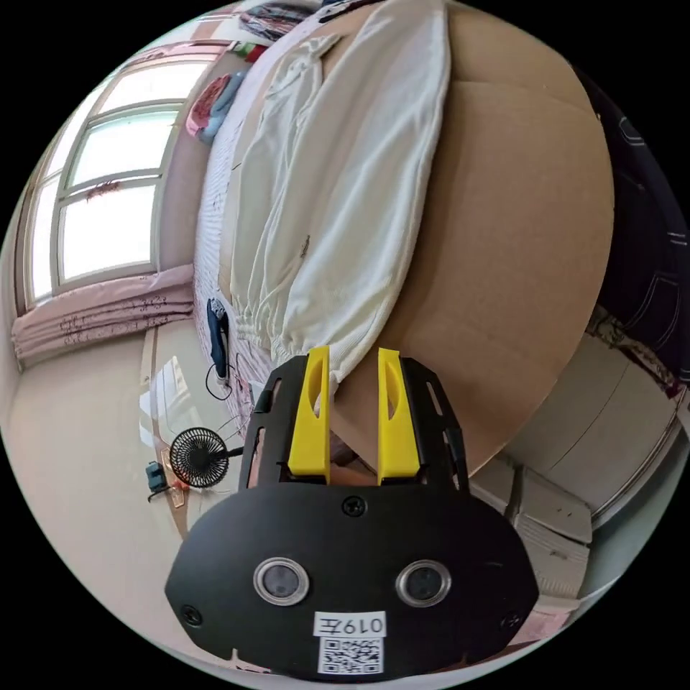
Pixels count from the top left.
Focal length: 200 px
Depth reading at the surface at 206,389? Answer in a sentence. The distance from the camera to the surface at 206,389 is 112.7 cm.
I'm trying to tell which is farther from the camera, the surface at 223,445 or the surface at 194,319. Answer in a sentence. From the camera's viewpoint, the farther of the surface at 223,445 and the surface at 194,319 is the surface at 194,319.
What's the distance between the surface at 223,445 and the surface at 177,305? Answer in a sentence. The straight-line distance between the surface at 223,445 and the surface at 177,305 is 194.1 cm.
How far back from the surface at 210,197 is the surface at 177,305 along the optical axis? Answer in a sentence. The camera's distance to the surface at 177,305 is greater than its distance to the surface at 210,197 by 68.3 cm.
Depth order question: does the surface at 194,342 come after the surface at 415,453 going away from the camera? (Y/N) Y
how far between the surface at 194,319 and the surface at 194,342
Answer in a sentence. The actual distance between the surface at 194,319 and the surface at 194,342 is close to 43.4 cm.
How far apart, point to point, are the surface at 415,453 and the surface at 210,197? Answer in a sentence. Going straight from the surface at 415,453 to the surface at 210,197 covers 171.1 cm.
